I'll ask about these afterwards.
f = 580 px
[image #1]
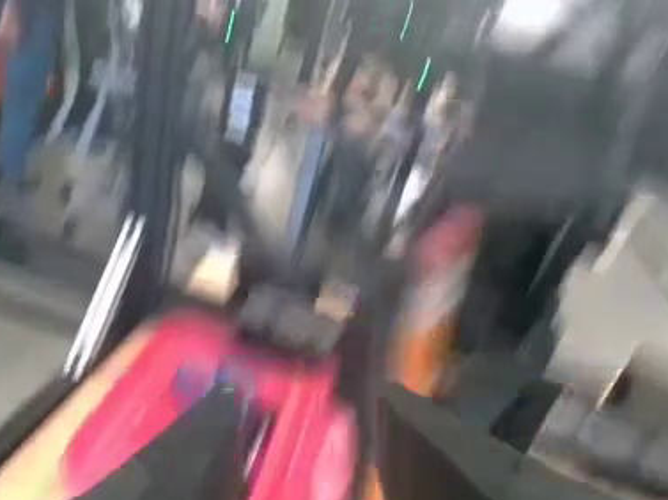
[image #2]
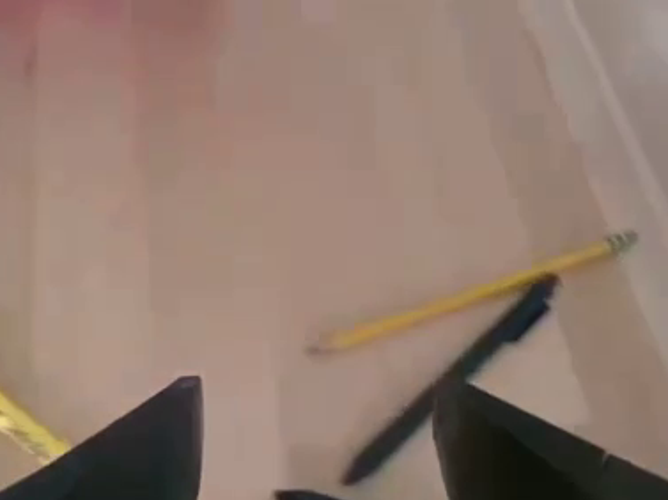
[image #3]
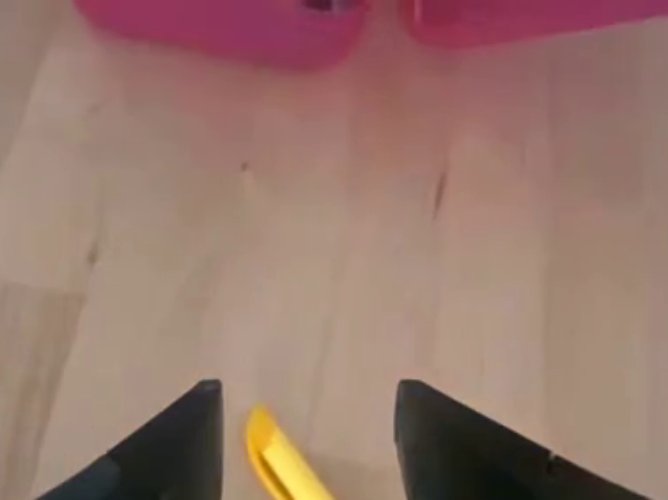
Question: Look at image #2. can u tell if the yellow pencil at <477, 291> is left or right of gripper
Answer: right

